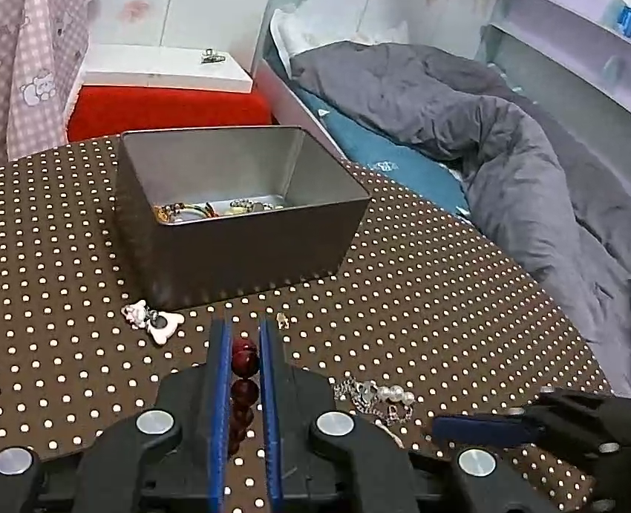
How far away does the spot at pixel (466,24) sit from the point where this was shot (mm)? 1939 millimeters
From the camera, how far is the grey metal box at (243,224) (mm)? 240 millimeters
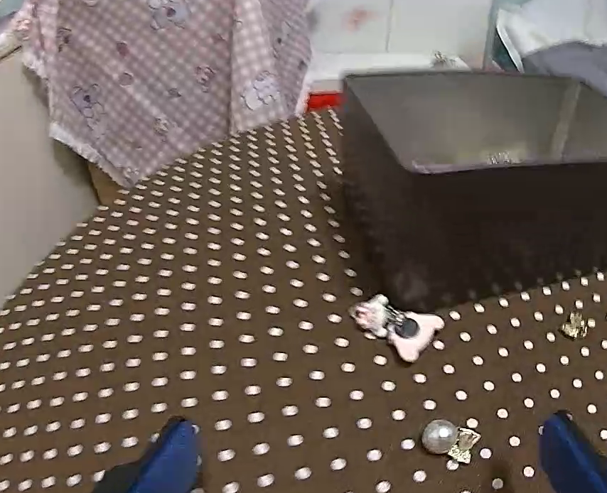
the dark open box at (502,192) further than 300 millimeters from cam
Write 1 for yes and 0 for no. 0
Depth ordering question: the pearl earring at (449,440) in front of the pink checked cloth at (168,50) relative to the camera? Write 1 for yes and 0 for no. 1
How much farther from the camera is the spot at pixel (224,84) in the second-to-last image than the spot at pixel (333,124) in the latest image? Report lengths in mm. 1085 millimeters
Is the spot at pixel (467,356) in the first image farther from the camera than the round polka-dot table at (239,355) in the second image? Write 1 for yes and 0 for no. 1
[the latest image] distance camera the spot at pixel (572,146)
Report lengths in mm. 223 millimeters
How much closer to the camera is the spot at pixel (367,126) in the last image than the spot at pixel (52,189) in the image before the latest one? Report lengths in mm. 138 millimeters
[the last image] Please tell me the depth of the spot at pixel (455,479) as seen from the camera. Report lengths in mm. 117 millimeters
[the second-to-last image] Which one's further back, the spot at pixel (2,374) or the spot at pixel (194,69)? the spot at pixel (194,69)
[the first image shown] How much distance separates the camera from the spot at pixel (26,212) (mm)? 272 millimeters
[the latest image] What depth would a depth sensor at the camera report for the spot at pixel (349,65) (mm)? 1373 millimeters
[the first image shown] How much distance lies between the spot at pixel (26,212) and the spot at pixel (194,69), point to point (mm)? 1271 millimeters
